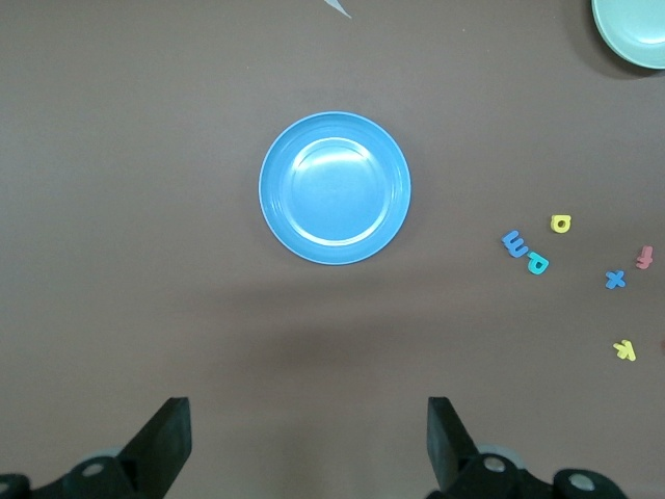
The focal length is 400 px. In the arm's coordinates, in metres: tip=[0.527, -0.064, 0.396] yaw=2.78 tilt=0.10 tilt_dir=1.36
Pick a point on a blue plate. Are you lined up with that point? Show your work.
Blue plate: pixel (334, 181)
Where the gripper would land: (323, 247)
Offset right in the picture ≈ 0.016 m
Offset up in the picture ≈ 0.087 m
Picture right, in the arm's axes = (cos(yaw), sin(yaw)) = (cos(2.78), sin(2.78)) = (-0.935, 0.354)
Picture up, in the arm's axes = (-sin(yaw), cos(yaw)) = (-0.354, -0.935)
Move = offset right · picture right + offset up · picture up = 0.016 · (-0.935, 0.354) + 0.087 · (-0.354, -0.935) = (-0.046, -0.076) m
New position = tip + move = (0.527, -0.064) + (-0.046, -0.076) = (0.481, -0.140) m
Length of the move = √((-0.046)² + (-0.076)²) = 0.089 m
Lined up (within 0.02 m)? 0.089 ≥ 0.02, so no
